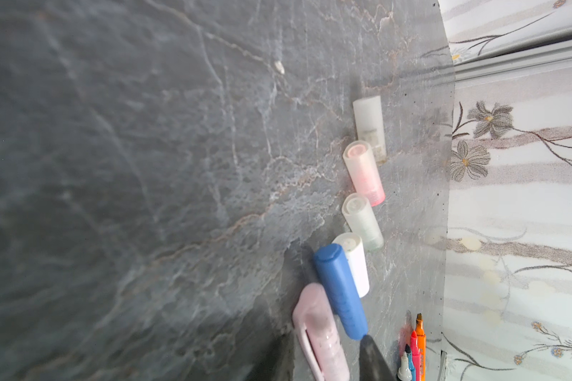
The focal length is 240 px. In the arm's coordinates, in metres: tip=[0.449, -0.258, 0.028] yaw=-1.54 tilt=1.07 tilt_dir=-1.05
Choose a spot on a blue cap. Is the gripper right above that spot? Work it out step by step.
Blue cap: at (338, 289)
Going straight down, the gripper lands at: (310, 339)
Error right in the image: about 0.014 m
Error up in the image: about 0.017 m
Image right, in the arm's axes = (cos(yaw), sin(yaw)) = (cos(-1.54), sin(-1.54)) = (0.031, -1.000)
Image up, in the arm's axes = (-sin(yaw), cos(yaw)) = (1.000, 0.031)
Move = error right * image right + error up * image up = 0.014 * (0.031, -1.000) + 0.017 * (1.000, 0.031) = (0.017, -0.013) m
Goal = tip + move = (0.449, -0.258) + (0.017, -0.013) = (0.466, -0.271) m
Length of the move = sqrt(0.017^2 + (-0.013)^2) = 0.021 m
Lined up (within 0.02 m)? 0.021 >= 0.02, so no
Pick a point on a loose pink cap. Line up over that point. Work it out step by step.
Loose pink cap: at (321, 341)
Going straight down, the gripper lands at: (310, 339)
Error right in the image: about 0.005 m
Error up in the image: about -0.003 m
Image right, in the arm's axes = (cos(yaw), sin(yaw)) = (cos(-1.54), sin(-1.54)) = (0.031, -1.000)
Image up, in the arm's axes = (-sin(yaw), cos(yaw)) = (1.000, 0.031)
Move = error right * image right + error up * image up = 0.005 * (0.031, -1.000) + (-0.003) * (1.000, 0.031) = (-0.003, -0.005) m
Goal = tip + move = (0.449, -0.258) + (-0.003, -0.005) = (0.446, -0.263) m
Length of the move = sqrt((-0.003)^2 + (-0.005)^2) = 0.006 m
Already lined up (within 0.02 m)? 0.006 < 0.02, so yes
